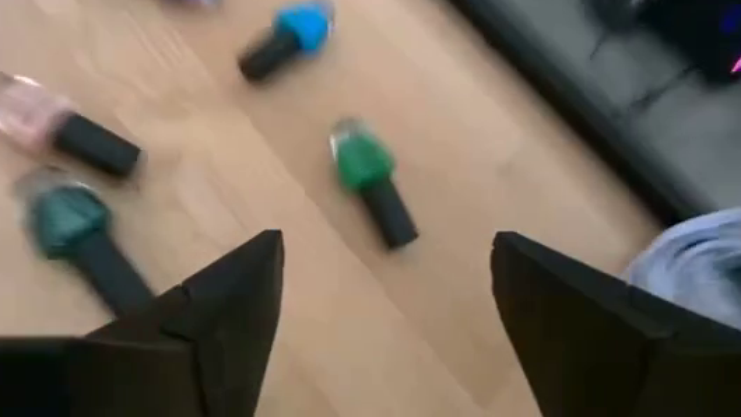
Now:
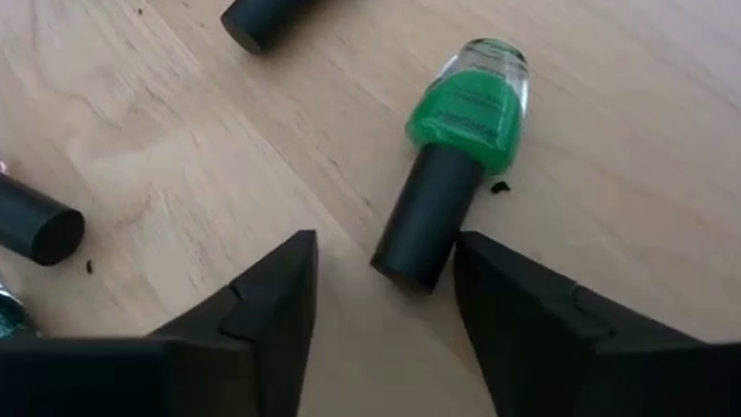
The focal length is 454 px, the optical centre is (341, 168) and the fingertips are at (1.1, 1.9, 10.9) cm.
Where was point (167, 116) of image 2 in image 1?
[190, 105]
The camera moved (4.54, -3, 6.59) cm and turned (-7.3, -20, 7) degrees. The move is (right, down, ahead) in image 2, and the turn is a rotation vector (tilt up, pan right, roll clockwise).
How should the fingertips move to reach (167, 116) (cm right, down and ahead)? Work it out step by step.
Same point in image 1: (190, 105)
Lens distortion: small
Without the rotation = (190, 105) rotated by (7.3, 20, -7) degrees = (342, 58)
Shift in x = 342 - 167 = 175 px
Pixels from centre = 342 - 341 = 1 px
Depth = (focal length · move right - pixels from centre · move ahead) / shift = (454 · 4.54 - 1 · 6.59) / 175 = (2061.16 - 6.59) / 175 = 2054.57 / 175 = 11.7 cm
Right of the camera = (x - centre x) · depth / focal length = (167 - 341) · 11.7 / 454 = -4.5 cm
Down from the camera = (y - centre y) · depth / focal length = (116 - 168) · 11.7 / 454 = -1.3 cm
From the fingertips = (right, down, depth) - fingertips = (-4.5, -1.3, 11.7) - (1.1, 1.9, 10.9) = (-5.6, -3.2, 0.8) cm
Would closing now pinch that exact spot? no
